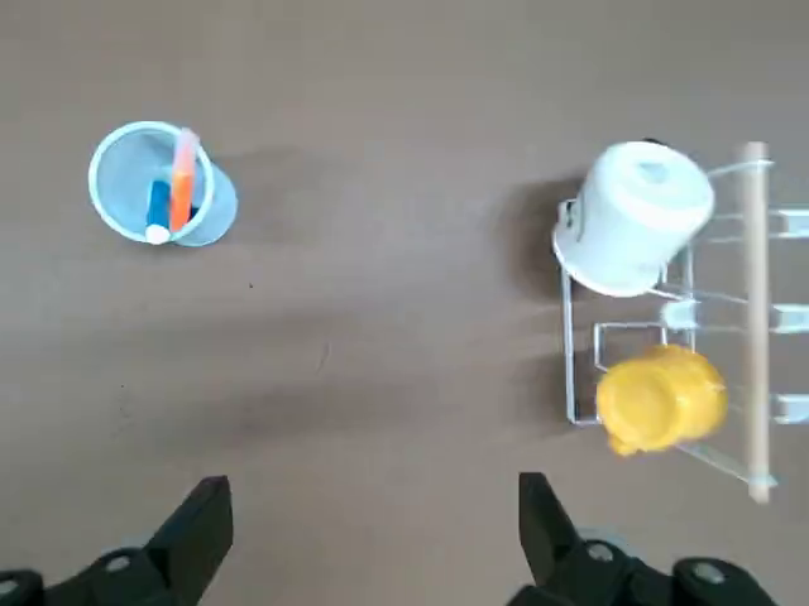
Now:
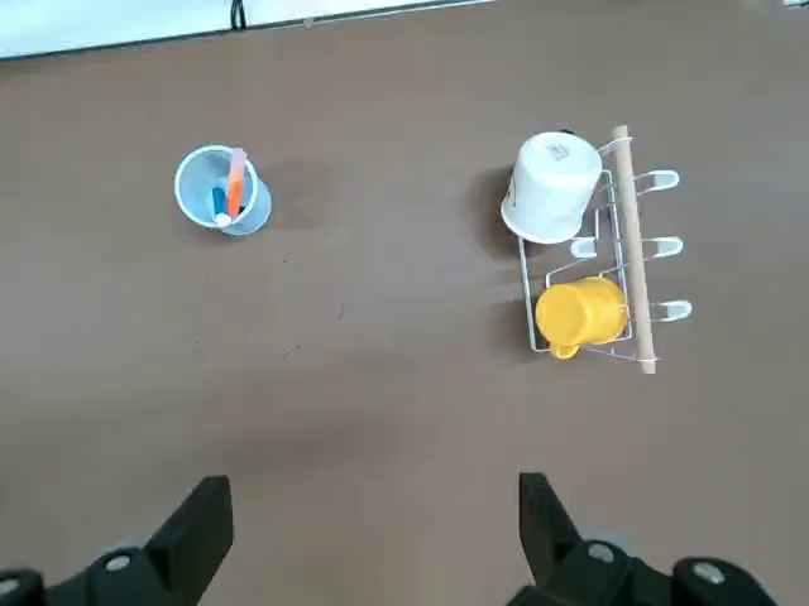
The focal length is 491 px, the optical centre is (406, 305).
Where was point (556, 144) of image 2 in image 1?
[650, 162]
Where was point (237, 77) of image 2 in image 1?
[197, 27]
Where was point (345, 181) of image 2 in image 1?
[339, 183]
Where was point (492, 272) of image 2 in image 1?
[525, 317]
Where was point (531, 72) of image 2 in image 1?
[596, 57]
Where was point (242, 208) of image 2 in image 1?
[193, 212]
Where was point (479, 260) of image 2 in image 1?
[510, 301]
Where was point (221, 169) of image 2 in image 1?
[165, 156]
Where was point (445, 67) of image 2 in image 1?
[484, 40]
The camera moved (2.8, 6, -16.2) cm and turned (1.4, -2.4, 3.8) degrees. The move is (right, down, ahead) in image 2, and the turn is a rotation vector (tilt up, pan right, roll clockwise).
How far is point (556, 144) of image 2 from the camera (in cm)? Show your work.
Same point in image 1: (650, 162)
Lens distortion: small
Corrected for the turn = (650, 162) rotated by (-1.4, 2.4, -3.8) degrees = (664, 155)
Shift in x = 664 - 556 = 108 px
Pixels from centre = 664 - 406 = 258 px
Depth = (focal length × move right - pixels from centre × move ahead) / shift = (491 × 2.8 - 258 × (-16.2)) / 108 = (1374.8 - (-4179.6)) / 108 = 5554.4 / 108 = 51.4 cm
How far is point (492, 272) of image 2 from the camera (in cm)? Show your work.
Same point in image 1: (525, 317)
Lens distortion: small
Corrected for the turn = (525, 317) rotated by (-1.4, 2.4, -3.8) degrees = (548, 321)
Shift in x = 548 - 492 = 56 px
Pixels from centre = 548 - 406 = 142 px
Depth = (focal length × move right - pixels from centre × move ahead) / shift = (491 × 2.8 - 142 × (-16.2)) / 56 = (1374.8 - (-2300.4)) / 56 = 3675.2 / 56 = 65.6 cm
